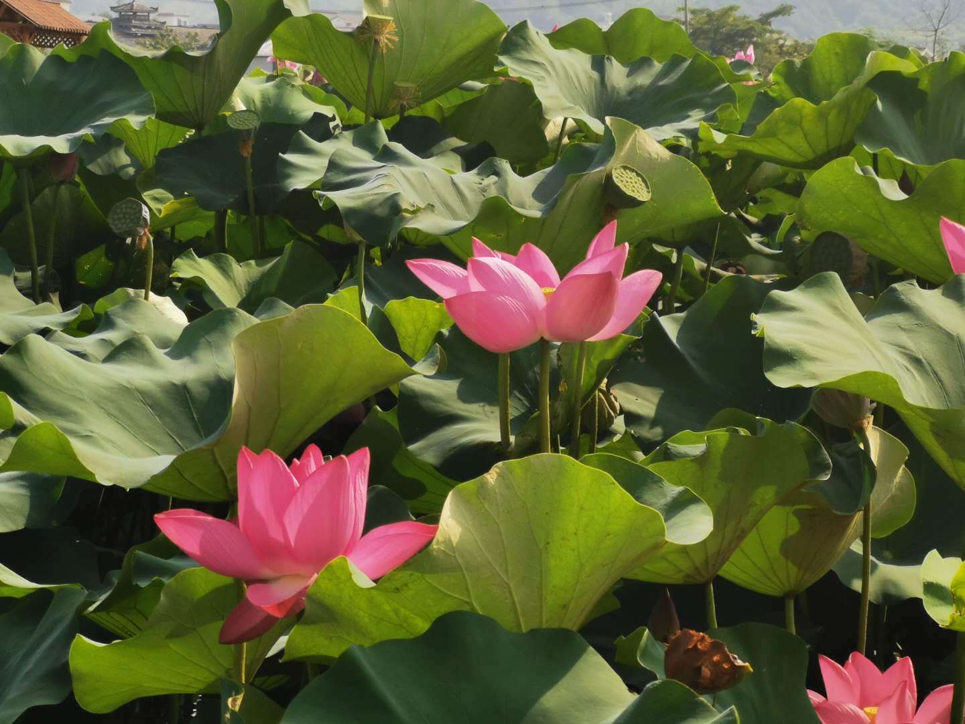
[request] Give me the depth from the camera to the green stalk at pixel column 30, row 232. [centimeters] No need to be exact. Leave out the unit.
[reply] 239
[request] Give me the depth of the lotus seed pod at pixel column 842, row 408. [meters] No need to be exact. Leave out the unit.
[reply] 1.52
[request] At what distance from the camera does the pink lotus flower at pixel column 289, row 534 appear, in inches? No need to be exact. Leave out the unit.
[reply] 49
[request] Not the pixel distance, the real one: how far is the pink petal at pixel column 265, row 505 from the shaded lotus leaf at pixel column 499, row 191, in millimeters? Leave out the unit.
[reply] 876
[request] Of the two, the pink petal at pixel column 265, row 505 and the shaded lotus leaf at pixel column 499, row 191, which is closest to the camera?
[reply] pink petal
